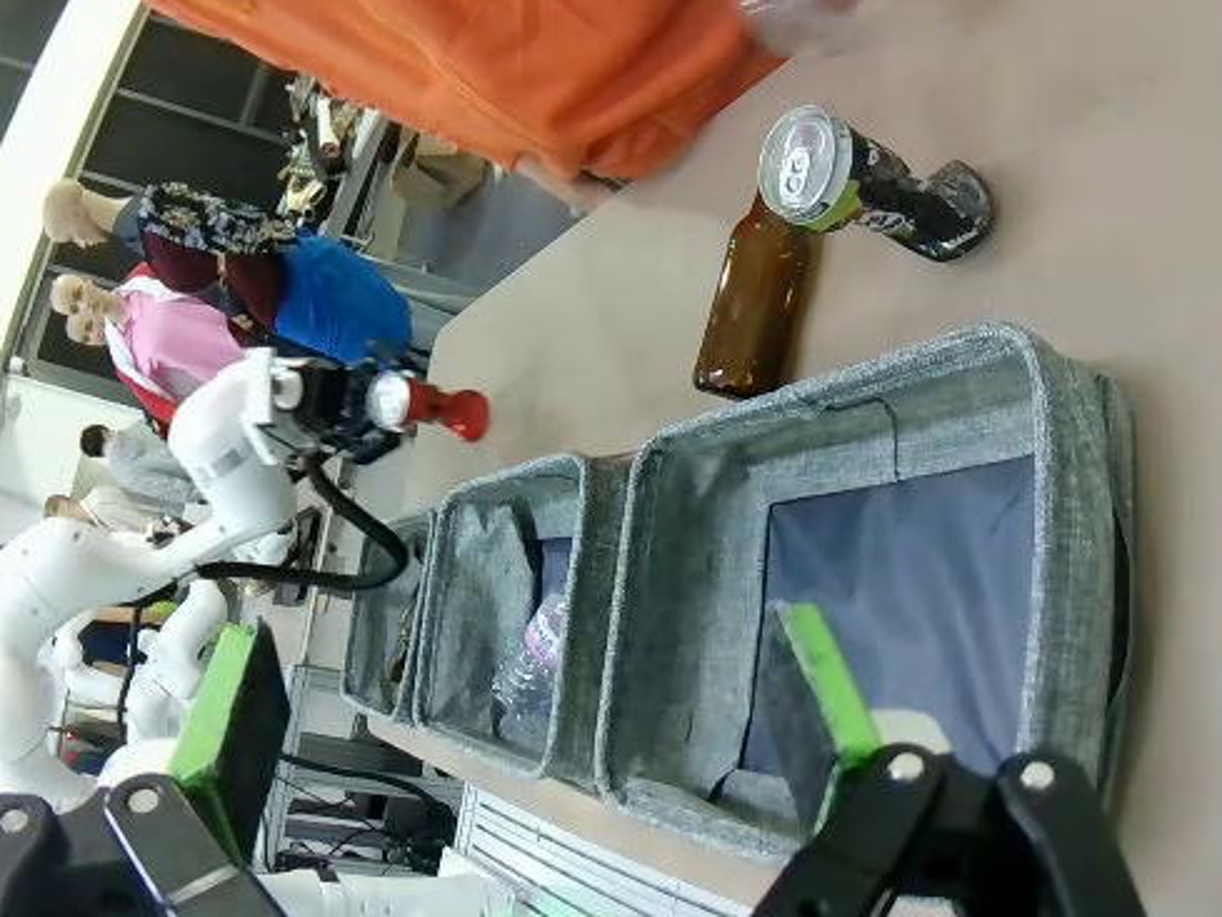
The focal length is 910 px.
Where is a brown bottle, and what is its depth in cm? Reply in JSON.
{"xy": [760, 288], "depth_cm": 56.0}
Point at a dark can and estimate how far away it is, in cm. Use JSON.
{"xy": [828, 178], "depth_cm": 38.7}
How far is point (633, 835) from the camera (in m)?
0.579
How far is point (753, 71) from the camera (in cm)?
75.7
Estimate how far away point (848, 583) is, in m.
0.456
